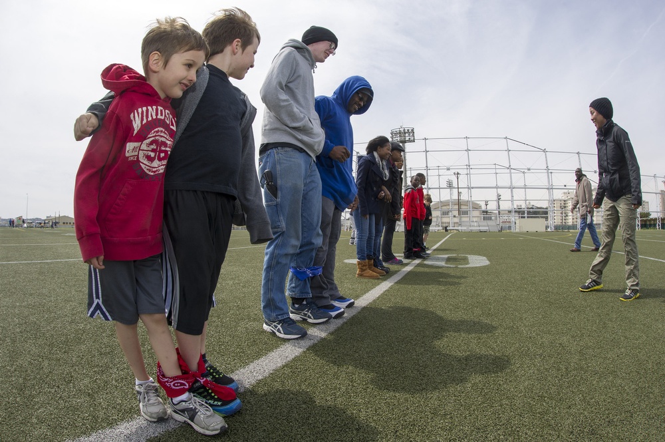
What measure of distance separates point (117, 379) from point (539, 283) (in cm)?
419

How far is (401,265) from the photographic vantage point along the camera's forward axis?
6.42m

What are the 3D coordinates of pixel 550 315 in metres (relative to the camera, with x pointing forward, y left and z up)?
(2.96, -1.67, -0.72)

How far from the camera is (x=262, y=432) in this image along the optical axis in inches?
52.7

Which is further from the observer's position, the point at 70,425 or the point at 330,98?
the point at 330,98

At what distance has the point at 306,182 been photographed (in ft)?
8.36

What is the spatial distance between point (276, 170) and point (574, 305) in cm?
279

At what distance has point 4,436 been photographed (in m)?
1.29

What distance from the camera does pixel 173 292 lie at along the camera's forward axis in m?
1.54

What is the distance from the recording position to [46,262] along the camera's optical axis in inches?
242

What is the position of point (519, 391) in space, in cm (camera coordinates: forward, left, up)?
(165, -80, -73)

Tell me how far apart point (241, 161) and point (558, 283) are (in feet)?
13.3

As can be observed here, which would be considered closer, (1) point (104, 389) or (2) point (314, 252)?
(1) point (104, 389)

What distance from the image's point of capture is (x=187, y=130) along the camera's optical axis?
1.55m

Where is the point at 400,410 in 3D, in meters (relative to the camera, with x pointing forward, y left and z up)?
(1.49, -0.26, -0.73)

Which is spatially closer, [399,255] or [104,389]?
[104,389]

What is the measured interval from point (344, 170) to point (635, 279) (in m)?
2.94

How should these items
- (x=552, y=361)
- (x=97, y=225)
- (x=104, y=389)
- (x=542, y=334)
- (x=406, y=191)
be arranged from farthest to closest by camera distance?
(x=406, y=191) → (x=542, y=334) → (x=552, y=361) → (x=104, y=389) → (x=97, y=225)

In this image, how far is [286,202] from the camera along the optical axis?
239cm

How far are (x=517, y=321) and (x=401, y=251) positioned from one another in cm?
686

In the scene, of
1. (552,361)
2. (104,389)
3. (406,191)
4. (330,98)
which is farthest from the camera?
(406,191)

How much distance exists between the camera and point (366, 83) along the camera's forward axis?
10.5 ft

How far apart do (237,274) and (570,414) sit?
416cm
